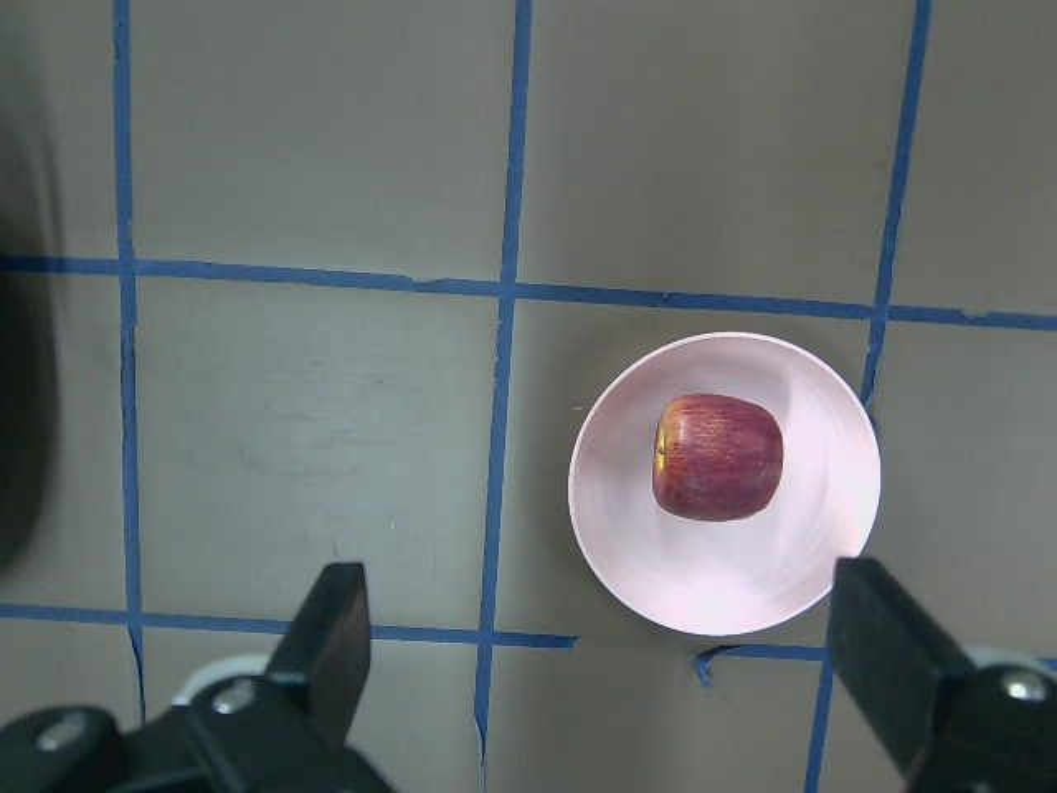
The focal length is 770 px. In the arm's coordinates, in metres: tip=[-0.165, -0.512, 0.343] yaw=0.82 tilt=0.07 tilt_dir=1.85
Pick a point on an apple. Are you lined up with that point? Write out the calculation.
Apple: at (717, 450)
Going straight down, the gripper lands at: (552, 377)
Offset right in the image ≈ 0.088 m
Offset up in the image ≈ -0.033 m
Image right, in the arm's axes = (cos(yaw), sin(yaw)) = (cos(0.82), sin(0.82)) = (0.682, 0.731)
Image up, in the arm's axes = (-sin(yaw), cos(yaw)) = (-0.731, 0.682)
Move = offset right × image right + offset up × image up = 0.088 × (0.682, 0.731) + (-0.033) × (-0.731, 0.682) = (0.084, 0.042) m
Target = tip + move = (-0.165, -0.512) + (0.084, 0.042) = (-0.081, -0.470) m
Distance to move = √(0.084² + 0.042²) = 0.094 m
Lined up (within 0.02 m)? 0.094 ≥ 0.02, so no
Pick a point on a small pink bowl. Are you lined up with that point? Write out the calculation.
Small pink bowl: at (696, 577)
Going straight down, the gripper lands at: (552, 377)
Offset right in the image ≈ 0.093 m
Offset up in the image ≈ -0.135 m
Image right, in the arm's axes = (cos(yaw), sin(yaw)) = (cos(0.82), sin(0.82)) = (0.682, 0.731)
Image up, in the arm's axes = (-sin(yaw), cos(yaw)) = (-0.731, 0.682)
Move = offset right × image right + offset up × image up = 0.093 × (0.682, 0.731) + (-0.135) × (-0.731, 0.682) = (0.162, -0.024) m
Target = tip + move = (-0.165, -0.512) + (0.162, -0.024) = (-0.003, -0.536) m
Distance to move = √(0.162² + (-0.024)²) = 0.164 m
Lined up (within 0.02 m)? 0.164 ≥ 0.02, so no
